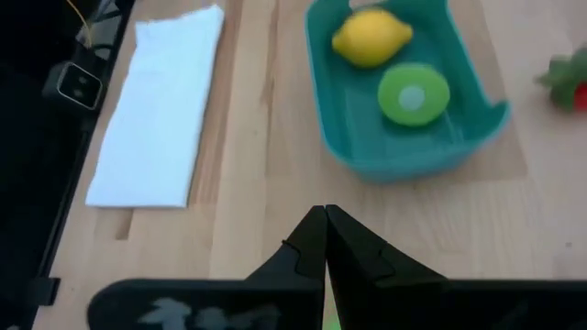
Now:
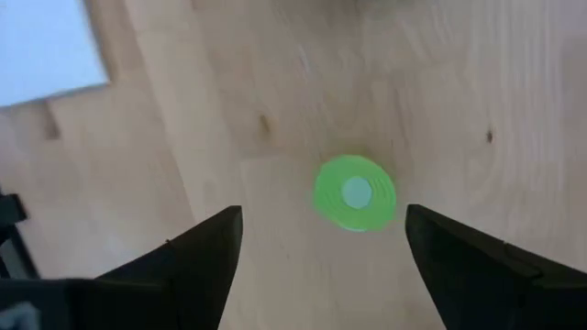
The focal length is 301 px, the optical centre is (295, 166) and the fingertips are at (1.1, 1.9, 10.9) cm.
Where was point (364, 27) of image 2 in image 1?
[387, 215]
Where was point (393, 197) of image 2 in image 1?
out of view
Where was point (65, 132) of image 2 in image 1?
[131, 237]
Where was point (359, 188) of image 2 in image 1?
out of view
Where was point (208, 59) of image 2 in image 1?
[265, 210]
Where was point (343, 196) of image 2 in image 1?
out of view
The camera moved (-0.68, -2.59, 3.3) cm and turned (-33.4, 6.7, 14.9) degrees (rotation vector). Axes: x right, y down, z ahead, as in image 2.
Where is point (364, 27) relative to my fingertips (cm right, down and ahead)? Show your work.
Match in image 1: (387, 215)
Lens distortion: small
Corrected for the turn = (387, 215) rotated by (33.4, -6.7, -14.9) degrees = (342, 10)
Disparity in x = 342 − 364 = -22 px
Pixels from centre = 342 − 295 = 47 px
Depth = (focal length × move right − pixels from centre × move ahead) / disparity = (301 × (-0.68) − 47 × 3.3) / (-22) = (-204.68 − 155.1) / (-22) = -359.78 / (-22) = 16.4 cm
Right of the camera = (x − centre x) × depth / focal length = (364 − 295) × 16.4 / 301 = 3.8 cm
Down from the camera = (y − centre y) × depth / focal length = (27 − 166) × 16.4 / 301 = -7.6 cm
Offset = (right, down, depth) − fingertips = (3.8, -7.6, 16.4) − (1.1, 1.9, 10.9) = (2.7, -9.5, 5.5) cm
Between the fingers? no
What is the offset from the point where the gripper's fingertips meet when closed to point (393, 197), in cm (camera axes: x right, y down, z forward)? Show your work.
Match in image 1: out of view, so can't triangulate
Depth ≈ 16.1 cm
Right of the camera = (x − centre x) × depth / focal length = (393 − 295) × 16.1 / 301 = 5.2 cm
Down from the camera = (y − centre y) × depth / focal length = (197 − 166) × 16.1 / 301 = 1.7 cm
Offset = (right, down, depth) − fingertips = (5.2, 1.7, 16.1) − (1.1, 1.9, 10.9) = (4.1, -0.2, 5.2) cm
Between the fingers? no
